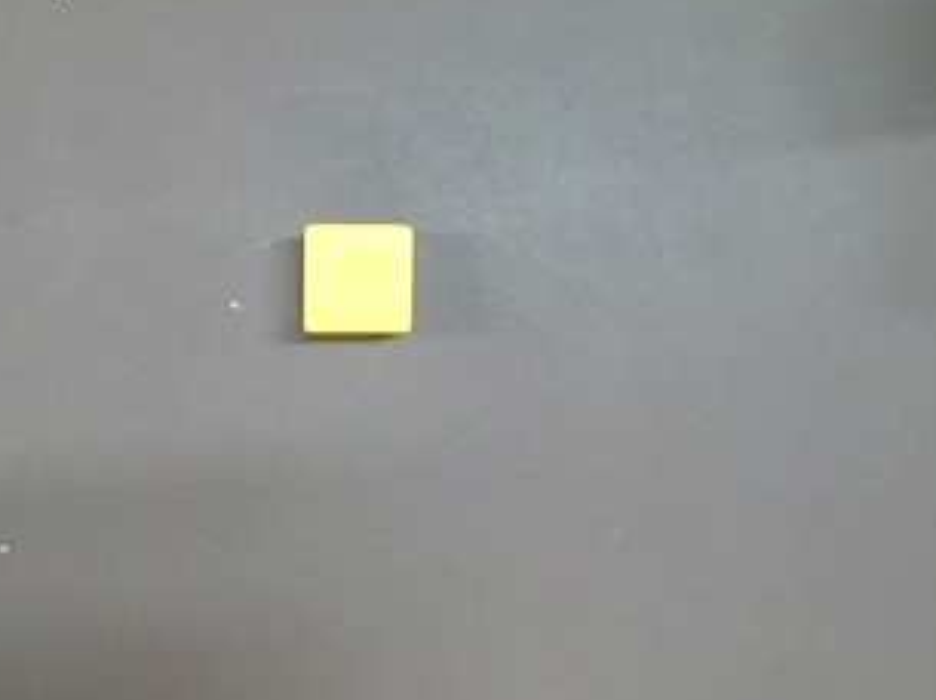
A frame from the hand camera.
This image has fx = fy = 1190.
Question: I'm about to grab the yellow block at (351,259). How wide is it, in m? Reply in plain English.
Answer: To fit around the yellow block at (351,259), the fingers should spread 0.049 metres.

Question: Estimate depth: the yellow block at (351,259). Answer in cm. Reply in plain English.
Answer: Along the camera's viewing axis, the yellow block at (351,259) is 53.9 centimetres out.

